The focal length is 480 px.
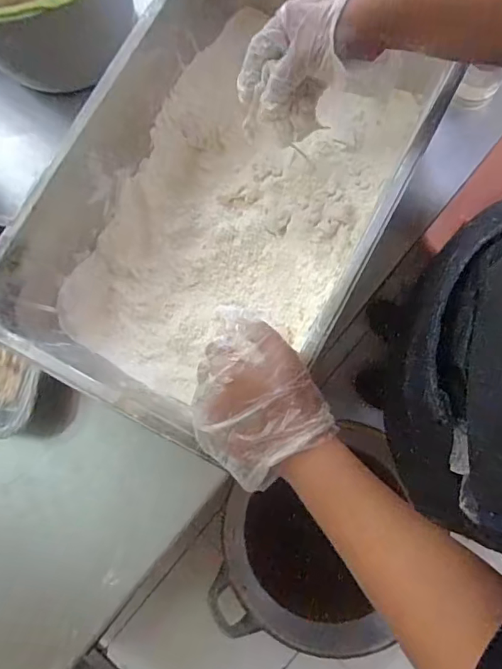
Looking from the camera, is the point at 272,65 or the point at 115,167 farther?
the point at 115,167

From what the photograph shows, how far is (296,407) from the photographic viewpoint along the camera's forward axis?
1.320ft

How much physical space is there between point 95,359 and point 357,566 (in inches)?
13.92

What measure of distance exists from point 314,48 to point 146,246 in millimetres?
313

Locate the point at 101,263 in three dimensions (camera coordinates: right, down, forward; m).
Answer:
(-0.179, -0.087, 0.604)

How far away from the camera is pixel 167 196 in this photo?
2.064 ft

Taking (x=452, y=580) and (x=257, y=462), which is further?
(x=257, y=462)

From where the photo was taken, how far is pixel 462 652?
0.307 metres

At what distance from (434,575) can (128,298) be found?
1.460 ft

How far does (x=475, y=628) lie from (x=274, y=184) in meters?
0.500

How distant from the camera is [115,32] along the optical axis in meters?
0.641

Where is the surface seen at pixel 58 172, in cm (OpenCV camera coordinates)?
(-19.7, -16.8, 51.5)

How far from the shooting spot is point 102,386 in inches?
18.48

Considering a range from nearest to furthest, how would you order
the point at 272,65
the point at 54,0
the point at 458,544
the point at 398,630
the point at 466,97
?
the point at 398,630
the point at 458,544
the point at 272,65
the point at 54,0
the point at 466,97

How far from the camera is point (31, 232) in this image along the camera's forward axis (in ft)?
1.699

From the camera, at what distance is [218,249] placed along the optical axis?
1.942 feet

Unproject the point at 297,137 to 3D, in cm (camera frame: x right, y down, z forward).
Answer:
(5.4, -21.6, 51.6)

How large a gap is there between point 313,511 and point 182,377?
10.04 inches

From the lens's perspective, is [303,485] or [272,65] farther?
[272,65]

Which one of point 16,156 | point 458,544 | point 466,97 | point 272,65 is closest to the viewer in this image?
point 458,544

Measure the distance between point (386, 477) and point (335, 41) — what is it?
1.265ft

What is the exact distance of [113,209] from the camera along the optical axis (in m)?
0.604

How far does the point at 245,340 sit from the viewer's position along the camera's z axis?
425 mm
